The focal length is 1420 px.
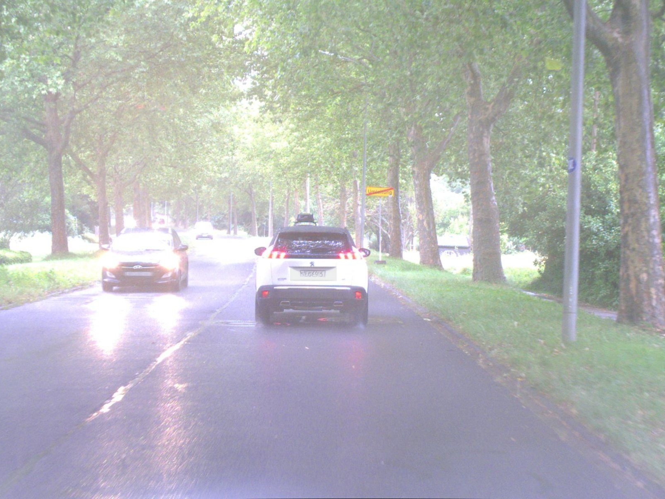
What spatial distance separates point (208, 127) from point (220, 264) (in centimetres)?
5182

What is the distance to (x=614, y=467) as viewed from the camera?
9.17m

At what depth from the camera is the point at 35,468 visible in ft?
29.3

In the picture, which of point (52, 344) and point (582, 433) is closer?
point (582, 433)

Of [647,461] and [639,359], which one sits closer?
[647,461]

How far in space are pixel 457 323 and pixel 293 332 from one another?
3204mm

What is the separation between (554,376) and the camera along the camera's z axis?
13273 millimetres

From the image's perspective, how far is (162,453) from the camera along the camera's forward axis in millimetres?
9566

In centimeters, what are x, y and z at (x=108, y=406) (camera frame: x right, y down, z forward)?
(-190, 132, 1216)

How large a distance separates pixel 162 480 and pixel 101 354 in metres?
8.38

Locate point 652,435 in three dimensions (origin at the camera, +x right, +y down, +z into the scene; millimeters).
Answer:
(2218, 1282, 9842)

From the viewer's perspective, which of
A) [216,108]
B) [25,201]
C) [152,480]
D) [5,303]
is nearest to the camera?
[152,480]

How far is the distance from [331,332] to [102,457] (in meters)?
11.4

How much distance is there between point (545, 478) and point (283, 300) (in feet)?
41.1

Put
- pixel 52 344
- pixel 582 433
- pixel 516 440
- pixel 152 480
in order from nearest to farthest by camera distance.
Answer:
1. pixel 152 480
2. pixel 516 440
3. pixel 582 433
4. pixel 52 344

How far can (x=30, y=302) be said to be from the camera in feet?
87.1

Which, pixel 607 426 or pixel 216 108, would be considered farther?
pixel 216 108

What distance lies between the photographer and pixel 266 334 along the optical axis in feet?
69.3

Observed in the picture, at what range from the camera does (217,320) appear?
22.8 m

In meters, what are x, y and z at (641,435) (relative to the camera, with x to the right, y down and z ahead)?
(2.15, 1.28, 9.86)

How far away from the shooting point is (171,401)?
12.4 metres

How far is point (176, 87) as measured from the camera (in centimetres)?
5728

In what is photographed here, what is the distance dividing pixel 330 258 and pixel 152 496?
13087mm
